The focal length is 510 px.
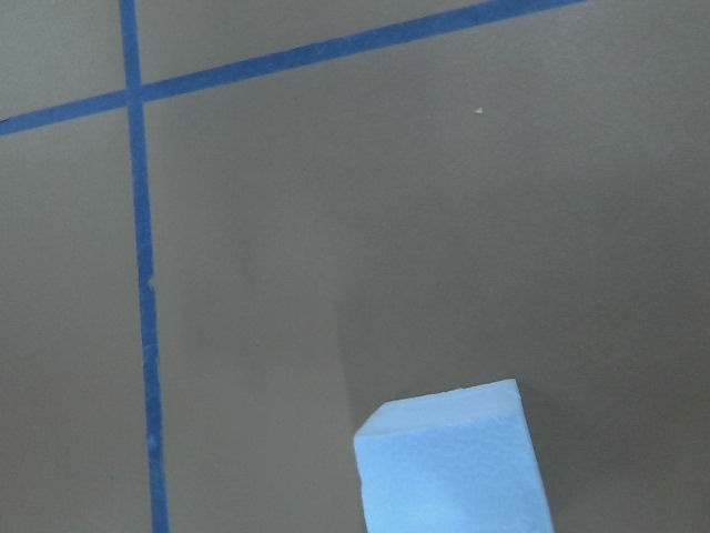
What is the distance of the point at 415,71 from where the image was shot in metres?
0.241

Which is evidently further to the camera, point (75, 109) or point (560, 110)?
point (75, 109)

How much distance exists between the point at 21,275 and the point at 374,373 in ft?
0.702

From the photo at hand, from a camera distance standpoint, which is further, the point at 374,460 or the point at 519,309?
the point at 519,309

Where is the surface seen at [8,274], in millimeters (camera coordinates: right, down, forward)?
(-202, 6, 297)

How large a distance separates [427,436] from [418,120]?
0.144 meters

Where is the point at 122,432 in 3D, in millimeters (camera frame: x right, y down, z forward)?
(-124, 90, 273)

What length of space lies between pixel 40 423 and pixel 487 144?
0.282 m

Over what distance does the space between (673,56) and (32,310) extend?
0.347 meters

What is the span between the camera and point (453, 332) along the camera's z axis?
0.231m

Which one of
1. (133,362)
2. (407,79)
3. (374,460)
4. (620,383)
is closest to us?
(374,460)

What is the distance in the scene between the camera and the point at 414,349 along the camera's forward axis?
9.27 inches

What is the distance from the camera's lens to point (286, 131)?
25.7cm

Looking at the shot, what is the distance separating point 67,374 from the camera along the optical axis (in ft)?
0.931

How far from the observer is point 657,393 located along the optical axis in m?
0.209

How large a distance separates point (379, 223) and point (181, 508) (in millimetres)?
177

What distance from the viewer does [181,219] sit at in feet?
0.885

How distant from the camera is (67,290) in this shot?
0.286m

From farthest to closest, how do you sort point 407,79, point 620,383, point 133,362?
1. point 133,362
2. point 407,79
3. point 620,383

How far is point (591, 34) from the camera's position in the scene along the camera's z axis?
0.222m

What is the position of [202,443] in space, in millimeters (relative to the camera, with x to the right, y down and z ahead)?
(-78, 91, 261)

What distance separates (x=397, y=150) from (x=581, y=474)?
16.3cm

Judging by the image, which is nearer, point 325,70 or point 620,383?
point 620,383
